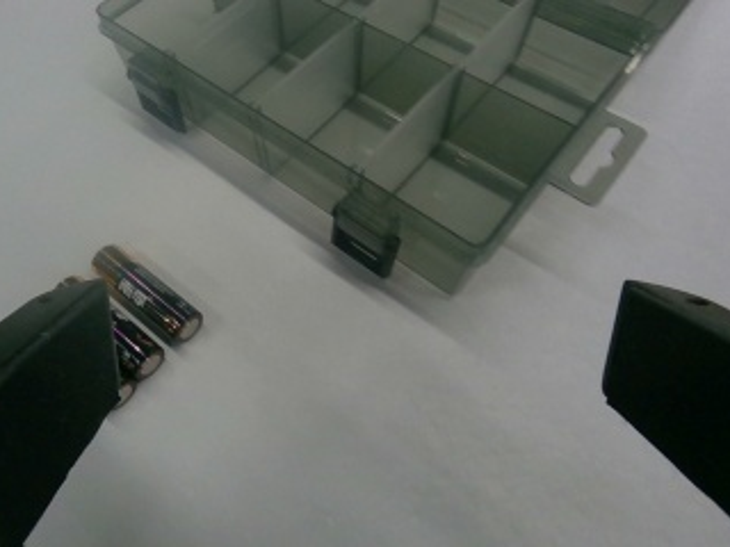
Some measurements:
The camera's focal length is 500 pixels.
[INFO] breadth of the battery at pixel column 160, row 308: 0.015 m
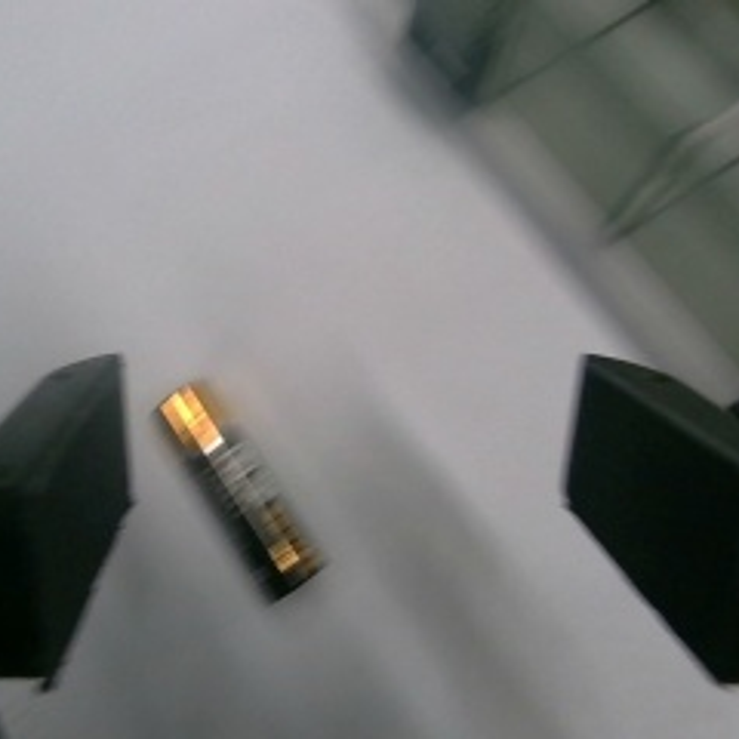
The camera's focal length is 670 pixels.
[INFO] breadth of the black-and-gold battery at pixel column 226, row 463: 0.014 m
